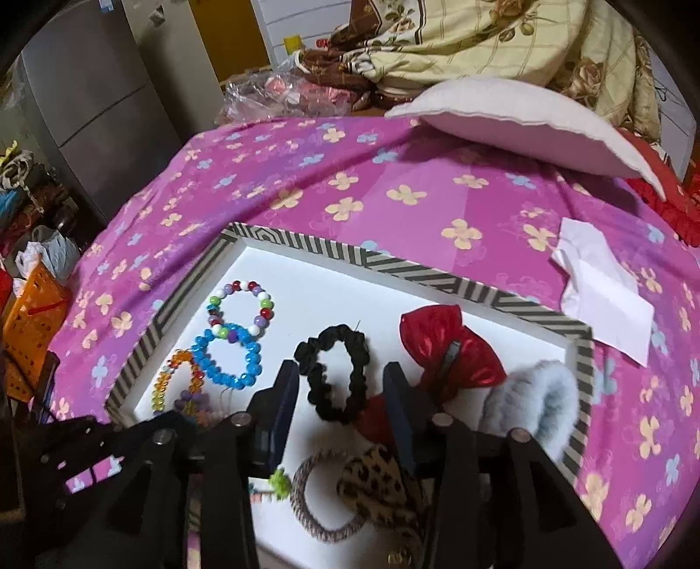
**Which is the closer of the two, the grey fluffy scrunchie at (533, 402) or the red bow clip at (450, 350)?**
The grey fluffy scrunchie

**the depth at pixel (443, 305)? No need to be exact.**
Around 18 cm

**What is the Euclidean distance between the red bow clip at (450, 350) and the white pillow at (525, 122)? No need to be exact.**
Around 28 cm

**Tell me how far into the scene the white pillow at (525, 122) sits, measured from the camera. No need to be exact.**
Around 20 cm

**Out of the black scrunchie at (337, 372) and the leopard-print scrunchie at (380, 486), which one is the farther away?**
The black scrunchie

